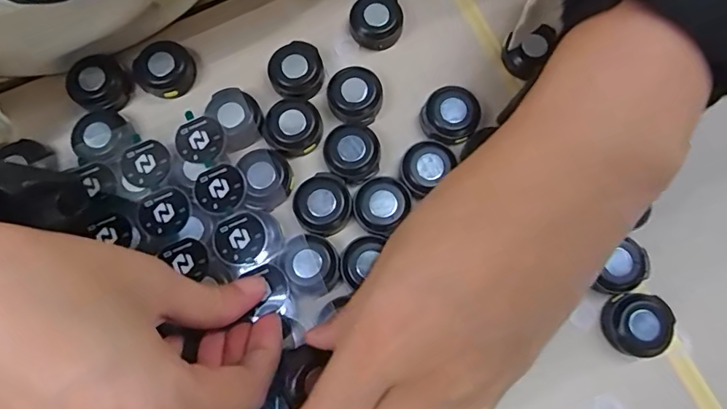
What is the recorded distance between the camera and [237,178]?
23.1 cm

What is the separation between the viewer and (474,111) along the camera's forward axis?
241mm

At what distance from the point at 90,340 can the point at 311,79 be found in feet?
0.545

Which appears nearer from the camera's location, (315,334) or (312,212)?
(315,334)

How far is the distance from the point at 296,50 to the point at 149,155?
93 mm

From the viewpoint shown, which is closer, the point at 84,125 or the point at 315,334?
the point at 315,334

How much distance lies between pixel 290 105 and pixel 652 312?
0.668 feet

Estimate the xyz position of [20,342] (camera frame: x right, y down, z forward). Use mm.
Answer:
(-93, 37, 127)

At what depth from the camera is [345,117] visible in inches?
9.63

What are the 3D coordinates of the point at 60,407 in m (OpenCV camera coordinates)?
(-0.083, 0.055, 0.128)

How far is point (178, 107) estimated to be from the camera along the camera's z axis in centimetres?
25.8

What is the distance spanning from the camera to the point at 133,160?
0.766 feet

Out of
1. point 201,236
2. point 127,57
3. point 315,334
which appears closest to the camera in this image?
point 315,334

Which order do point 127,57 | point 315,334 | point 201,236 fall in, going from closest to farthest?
point 315,334 → point 201,236 → point 127,57

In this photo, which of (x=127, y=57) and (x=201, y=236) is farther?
(x=127, y=57)

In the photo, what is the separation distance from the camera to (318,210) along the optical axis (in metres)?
0.230

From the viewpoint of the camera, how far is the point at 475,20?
261mm

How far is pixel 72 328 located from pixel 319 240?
0.374 ft

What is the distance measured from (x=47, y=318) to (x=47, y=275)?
1.3 cm

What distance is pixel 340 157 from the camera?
0.236 m

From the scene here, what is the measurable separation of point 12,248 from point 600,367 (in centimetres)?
24.2

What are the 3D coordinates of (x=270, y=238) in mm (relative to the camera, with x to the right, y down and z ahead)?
(-46, 17, 227)

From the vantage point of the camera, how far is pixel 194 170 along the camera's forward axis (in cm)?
23.3
